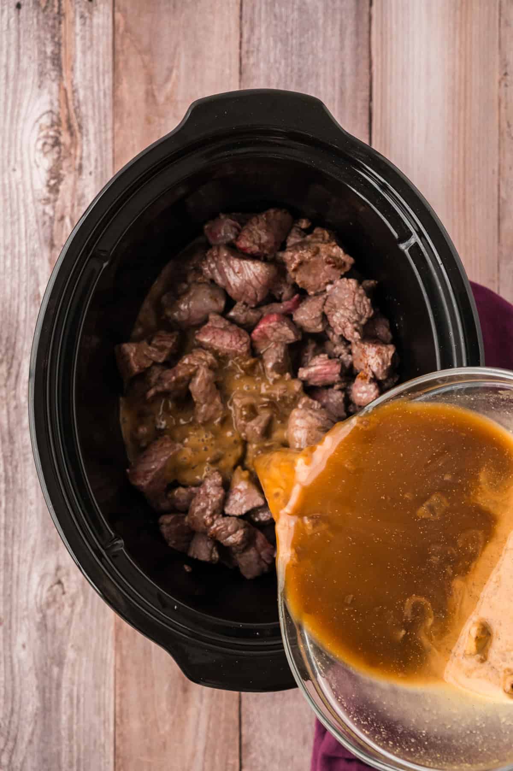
teleop here, will the seared beef chunk @ (x=316, y=260) fit between the pads at 0.02 metres open? True or false?
Answer: false
What's the biggest dimension of the crock pot handle @ (x=263, y=116)? (Unit: metres) Tell me briefly.
Answer: It's 0.107 metres long.
Estimate how far from the lens the seared beef chunk @ (x=316, y=260) is. (Unit: metres) Tell me briefly.
Answer: 0.644 metres, roughly.
